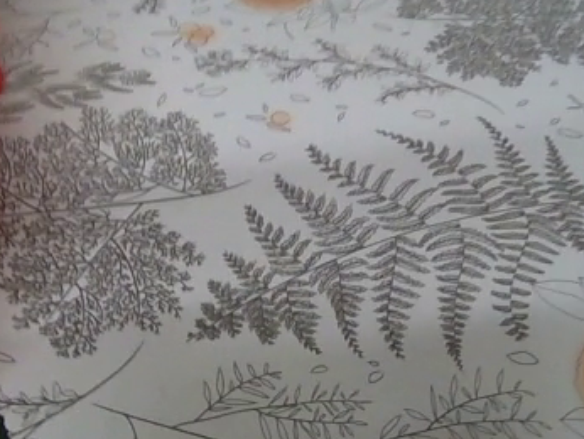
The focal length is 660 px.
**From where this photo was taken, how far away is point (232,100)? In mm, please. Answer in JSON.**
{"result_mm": 271}

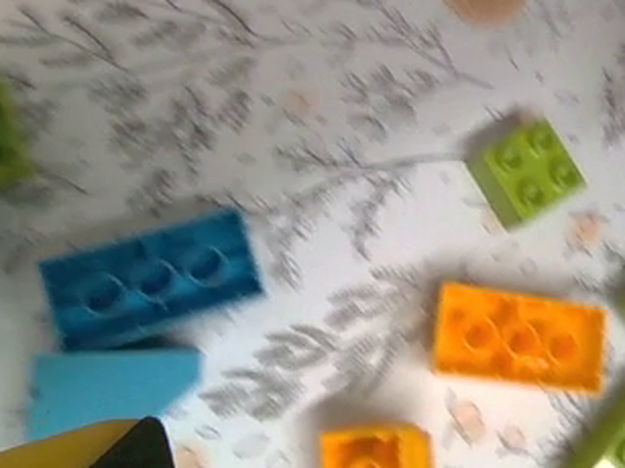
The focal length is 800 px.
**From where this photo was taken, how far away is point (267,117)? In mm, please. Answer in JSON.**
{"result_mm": 301}

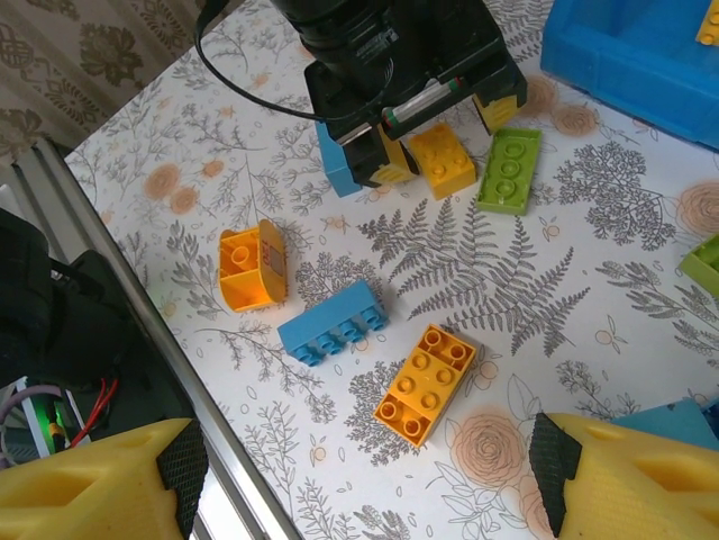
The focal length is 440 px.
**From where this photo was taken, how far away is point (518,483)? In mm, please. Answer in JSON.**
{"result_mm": 231}

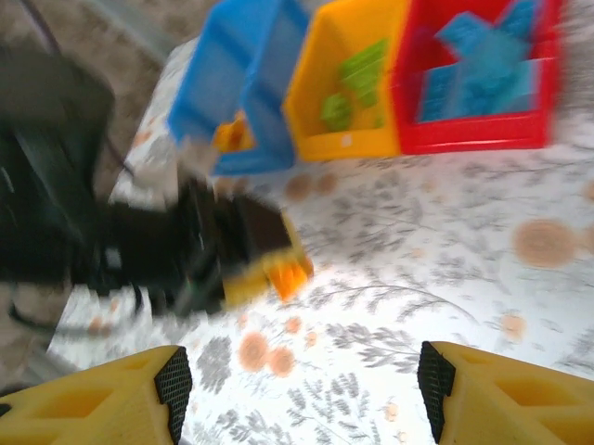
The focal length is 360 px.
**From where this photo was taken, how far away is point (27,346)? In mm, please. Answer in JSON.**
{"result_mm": 700}

